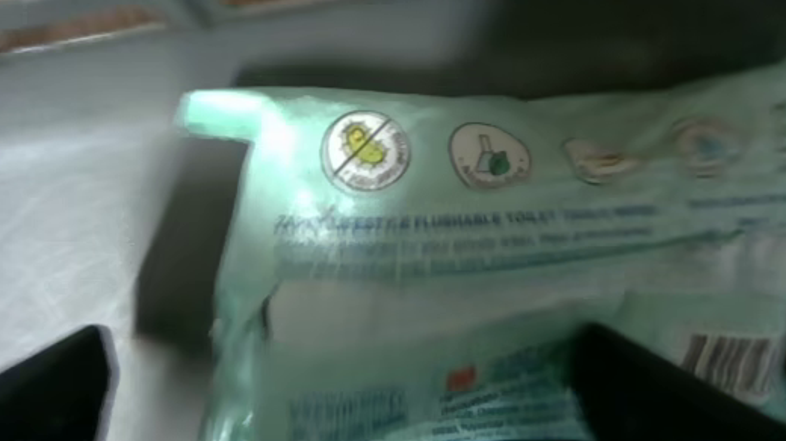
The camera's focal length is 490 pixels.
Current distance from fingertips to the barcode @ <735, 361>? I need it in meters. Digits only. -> 0.076
